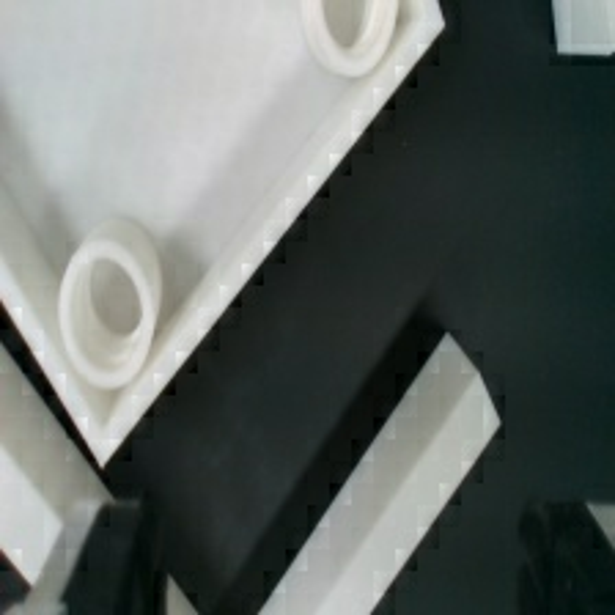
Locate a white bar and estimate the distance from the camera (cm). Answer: (x=413, y=468), 19.6 cm
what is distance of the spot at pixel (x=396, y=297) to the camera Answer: 21.1 cm
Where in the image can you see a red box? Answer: Not visible
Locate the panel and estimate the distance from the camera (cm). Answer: (x=193, y=152), 17.9 cm
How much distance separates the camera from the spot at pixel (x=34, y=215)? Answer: 17.2 cm
